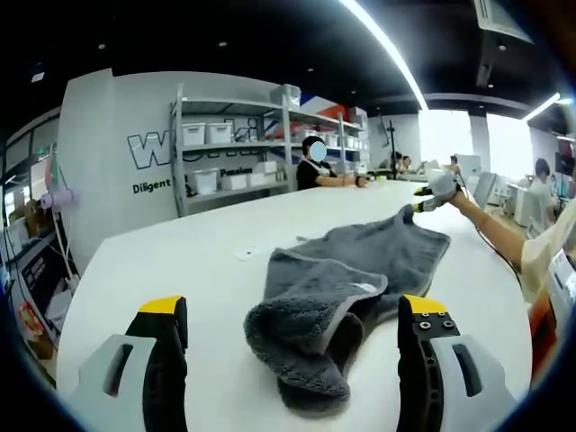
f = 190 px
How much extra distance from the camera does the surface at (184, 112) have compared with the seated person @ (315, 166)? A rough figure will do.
0.3 meters

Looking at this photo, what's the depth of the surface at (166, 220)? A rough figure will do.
2.1 meters

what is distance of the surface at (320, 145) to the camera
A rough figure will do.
1.7 meters

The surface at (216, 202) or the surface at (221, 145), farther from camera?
the surface at (216, 202)

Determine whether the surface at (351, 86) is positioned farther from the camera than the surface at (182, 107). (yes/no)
yes

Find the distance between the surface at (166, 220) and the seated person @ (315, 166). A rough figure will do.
2.0 meters

